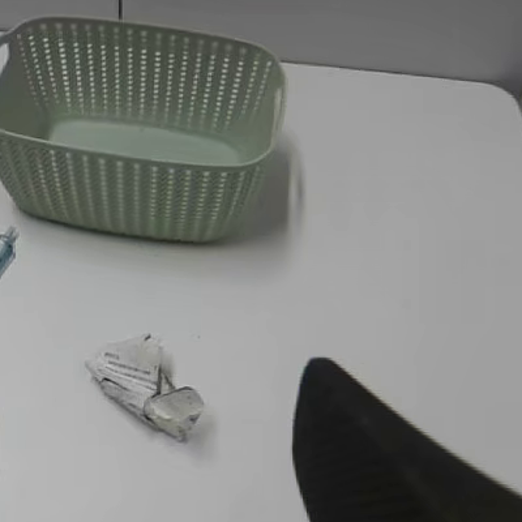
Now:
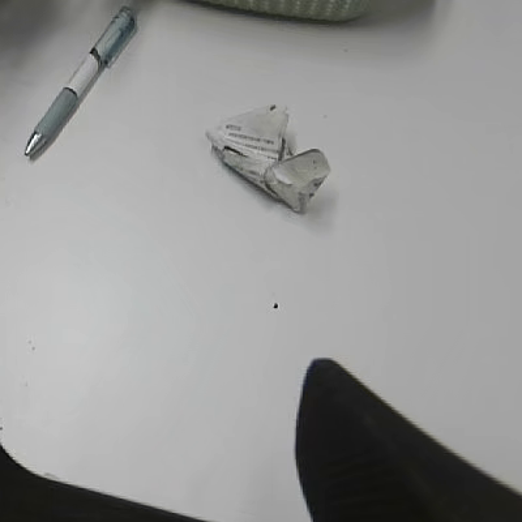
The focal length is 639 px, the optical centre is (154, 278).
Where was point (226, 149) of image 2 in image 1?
[105, 380]
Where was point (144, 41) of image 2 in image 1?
[22, 265]
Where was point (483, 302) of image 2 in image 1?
out of view
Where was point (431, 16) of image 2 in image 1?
[285, 234]
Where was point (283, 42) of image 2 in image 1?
[156, 263]
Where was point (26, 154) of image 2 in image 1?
out of view
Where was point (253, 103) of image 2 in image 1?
[131, 326]
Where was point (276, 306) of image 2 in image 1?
out of view
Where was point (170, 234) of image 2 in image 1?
[51, 475]
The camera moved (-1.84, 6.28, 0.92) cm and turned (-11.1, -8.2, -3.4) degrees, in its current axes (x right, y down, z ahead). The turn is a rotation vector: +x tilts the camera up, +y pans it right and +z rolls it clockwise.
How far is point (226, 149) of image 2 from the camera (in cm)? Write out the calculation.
Match in image 1: (105, 380)
Lens distortion: small
Corrected for the turn = (105, 380) rotated by (11.1, 8.2, 3.4) degrees = (195, 255)
Parallax in y = 255 - 149 = 106 px
Pixels from centre = 255 - 278 = -23 px
Depth = (focal length × move down - pixels from centre × move ahead) / parallax = (639 × 6.28 - (-23) × 0.92) / 106 = (4012.92 - (-21.16)) / 106 = 4034.08 / 106 = 38.1 cm
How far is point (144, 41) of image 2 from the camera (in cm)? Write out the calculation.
Match in image 1: (22, 265)
Lens distortion: small
Corrected for the turn = (22, 265) rotated by (11.1, 8.2, 3.4) degrees = (118, 135)
Parallax in y = 135 - 41 = 94 px
Pixels from centre = 135 - 278 = -143 px
Depth = (focal length × move down - pixels from centre × move ahead) / parallax = (639 × 6.28 - (-143) × 0.92) / 94 = (4012.92 - (-131.56)) / 94 = 4144.48 / 94 = 44.1 cm
